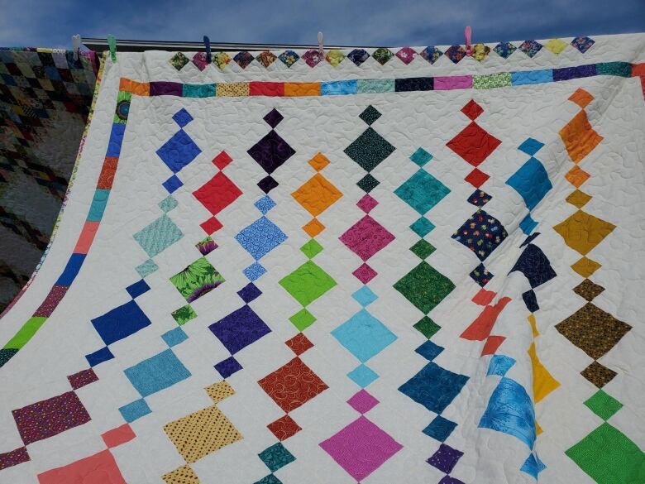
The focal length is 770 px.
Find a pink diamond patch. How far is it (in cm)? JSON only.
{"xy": [360, 448], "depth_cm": 154.0}
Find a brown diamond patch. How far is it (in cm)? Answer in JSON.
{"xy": [593, 330], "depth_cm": 163.0}
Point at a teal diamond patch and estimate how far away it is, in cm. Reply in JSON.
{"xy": [422, 191], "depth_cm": 193.9}
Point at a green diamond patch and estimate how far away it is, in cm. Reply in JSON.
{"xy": [424, 287], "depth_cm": 183.4}
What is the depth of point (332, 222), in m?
1.96
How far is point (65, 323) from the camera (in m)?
1.78
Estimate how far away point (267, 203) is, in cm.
200.2
